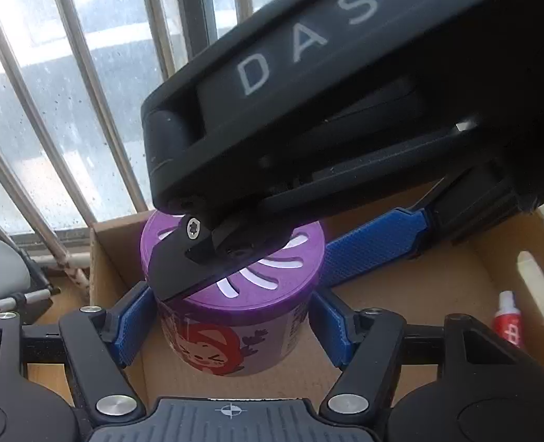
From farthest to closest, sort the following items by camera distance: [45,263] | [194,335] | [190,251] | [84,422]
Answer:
1. [45,263]
2. [194,335]
3. [190,251]
4. [84,422]

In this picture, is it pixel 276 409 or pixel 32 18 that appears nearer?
pixel 276 409

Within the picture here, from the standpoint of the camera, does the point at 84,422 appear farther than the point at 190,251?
No

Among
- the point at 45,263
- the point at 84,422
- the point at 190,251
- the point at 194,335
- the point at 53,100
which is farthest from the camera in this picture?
the point at 45,263

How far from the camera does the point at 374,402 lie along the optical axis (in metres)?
0.066

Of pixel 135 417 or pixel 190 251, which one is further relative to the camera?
pixel 190 251

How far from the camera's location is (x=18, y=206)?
66.1 cm

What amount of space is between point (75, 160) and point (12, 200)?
174 mm

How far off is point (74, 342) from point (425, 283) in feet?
1.075

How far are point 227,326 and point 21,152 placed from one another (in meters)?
0.671

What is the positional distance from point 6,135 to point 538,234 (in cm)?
77.2

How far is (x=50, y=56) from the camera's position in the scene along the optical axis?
474mm

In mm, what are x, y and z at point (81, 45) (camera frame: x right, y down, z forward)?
(-266, -250, 463)

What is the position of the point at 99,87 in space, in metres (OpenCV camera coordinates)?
(-0.258, -0.201, 0.523)

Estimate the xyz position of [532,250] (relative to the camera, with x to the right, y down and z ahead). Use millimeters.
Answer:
(240, 29, 299)

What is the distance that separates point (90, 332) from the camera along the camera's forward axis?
87mm

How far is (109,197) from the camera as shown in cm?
72.6

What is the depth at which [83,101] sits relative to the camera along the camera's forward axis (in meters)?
0.549

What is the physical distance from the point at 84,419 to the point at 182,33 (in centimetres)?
57.4

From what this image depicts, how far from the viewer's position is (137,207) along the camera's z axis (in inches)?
28.16

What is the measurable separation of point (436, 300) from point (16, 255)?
0.735 m

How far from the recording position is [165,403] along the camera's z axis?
0.064 meters

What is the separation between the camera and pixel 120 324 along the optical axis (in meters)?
0.102
